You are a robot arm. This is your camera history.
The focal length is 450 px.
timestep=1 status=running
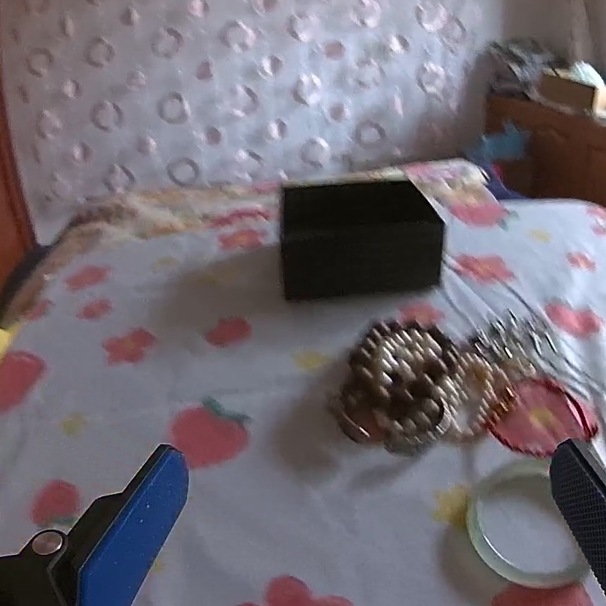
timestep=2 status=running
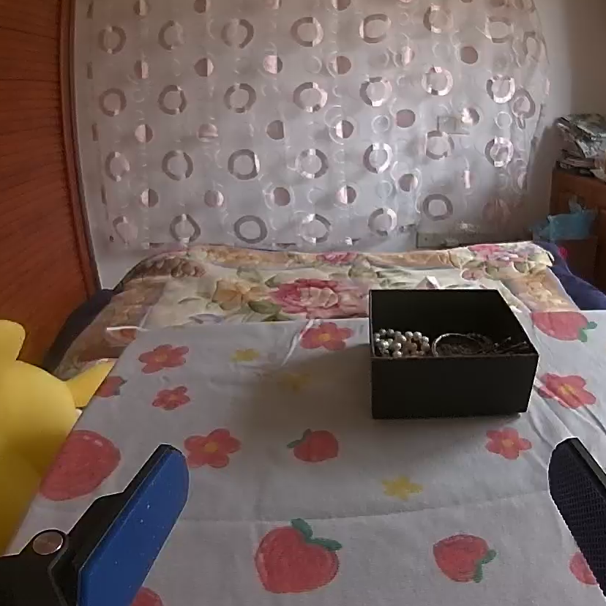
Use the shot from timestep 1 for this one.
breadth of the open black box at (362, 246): 122 mm
